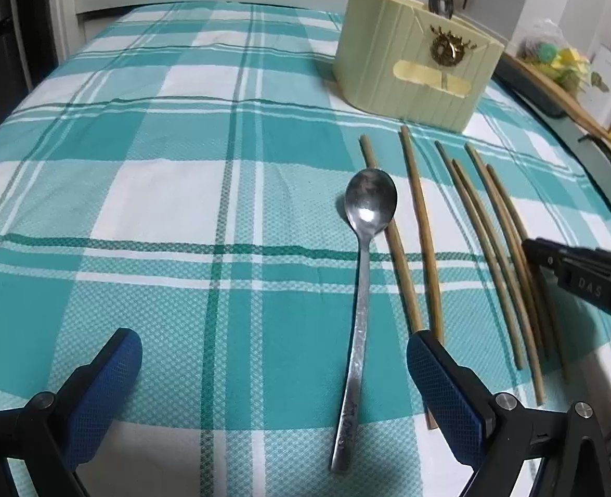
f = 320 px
spatial distance the checked tablecloth seen at column 151, row 187 to pixel column 315, row 75:
26 centimeters
nearer item, pixel column 192, row 65 vs the checked tablecloth seen at column 151, row 187:
The checked tablecloth seen at column 151, row 187
which farther pixel column 502, row 231 or pixel column 315, row 75:
Pixel column 315, row 75
spatial distance pixel column 502, row 231 to pixel column 192, row 65:
37 centimeters
pixel column 167, row 91 distance to camera:
27 centimeters
